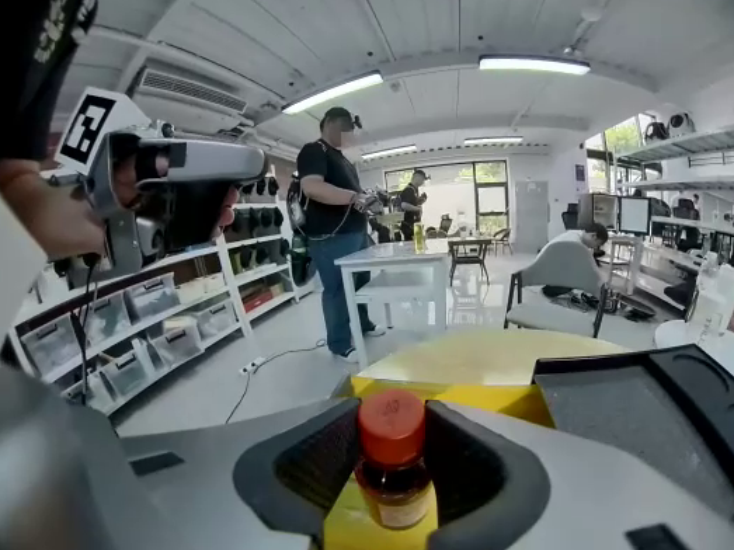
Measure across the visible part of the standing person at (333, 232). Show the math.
Real span: about 39.0 cm
Endpoints: (305, 236), (367, 229)
Span in pixels = sqrt((367 - 305)^2 + (236 - 229)^2) = 62 px
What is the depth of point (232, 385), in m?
1.374
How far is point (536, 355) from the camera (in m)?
0.310
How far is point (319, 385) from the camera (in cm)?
137.6
